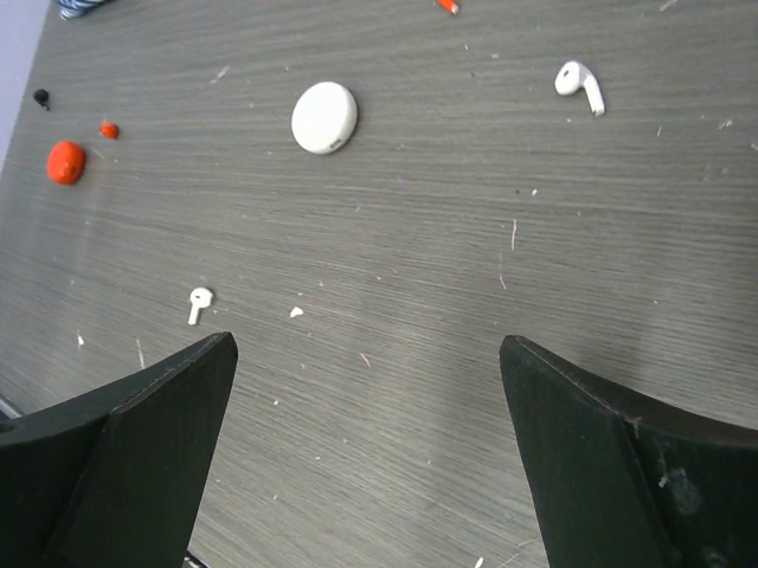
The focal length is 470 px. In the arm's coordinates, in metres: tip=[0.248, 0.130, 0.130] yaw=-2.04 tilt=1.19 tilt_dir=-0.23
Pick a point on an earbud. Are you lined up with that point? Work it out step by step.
Earbud: pixel (575, 76)
Where the gripper would land, going straight down: (481, 370)
Gap right in the image ≈ 0.064 m
Gap up in the image ≈ 0.146 m
Image right, in the arm's axes = (cos(yaw), sin(yaw)) = (cos(-2.04), sin(-2.04)) = (-0.452, -0.892)
Image up, in the arm's axes = (-sin(yaw), cos(yaw)) = (0.892, -0.452)
Move = gap right × image right + gap up × image up = 0.064 × (-0.452, -0.892) + 0.146 × (0.892, -0.452) = (0.101, -0.123) m
Goal = tip + move = (0.248, 0.130) + (0.101, -0.123) = (0.349, 0.007) m
Length of the move = √(0.101² + (-0.123)²) = 0.159 m
Lined up (within 0.02 m)? 0.159 ≥ 0.02, so no
